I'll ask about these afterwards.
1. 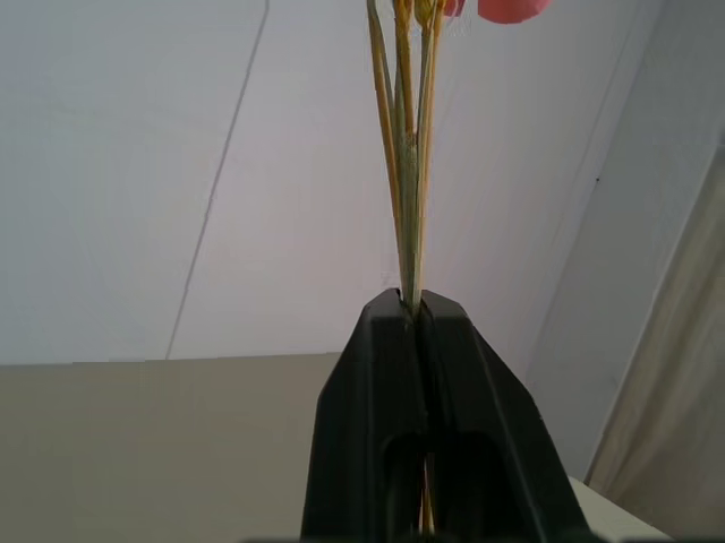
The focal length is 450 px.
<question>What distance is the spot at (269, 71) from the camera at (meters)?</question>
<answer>0.55 meters</answer>
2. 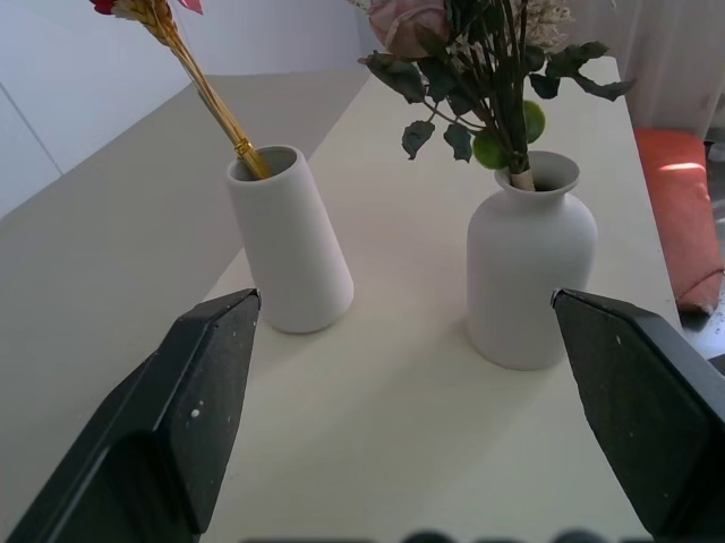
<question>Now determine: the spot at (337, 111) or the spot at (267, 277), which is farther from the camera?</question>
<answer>The spot at (337, 111)</answer>
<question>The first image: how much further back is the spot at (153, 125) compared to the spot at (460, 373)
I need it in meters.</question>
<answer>0.41 meters</answer>
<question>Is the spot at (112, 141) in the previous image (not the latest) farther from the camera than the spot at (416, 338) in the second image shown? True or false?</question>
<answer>True</answer>
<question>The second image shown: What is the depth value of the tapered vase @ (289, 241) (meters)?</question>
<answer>0.32 meters</answer>
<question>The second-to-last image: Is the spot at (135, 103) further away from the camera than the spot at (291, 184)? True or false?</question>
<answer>False</answer>
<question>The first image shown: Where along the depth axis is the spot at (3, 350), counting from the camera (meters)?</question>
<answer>0.44 meters</answer>
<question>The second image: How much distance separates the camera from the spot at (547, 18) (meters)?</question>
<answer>0.20 meters</answer>
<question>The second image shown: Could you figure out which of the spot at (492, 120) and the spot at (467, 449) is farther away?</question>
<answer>The spot at (467, 449)</answer>
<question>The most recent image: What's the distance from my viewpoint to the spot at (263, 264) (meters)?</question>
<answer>0.33 meters</answer>
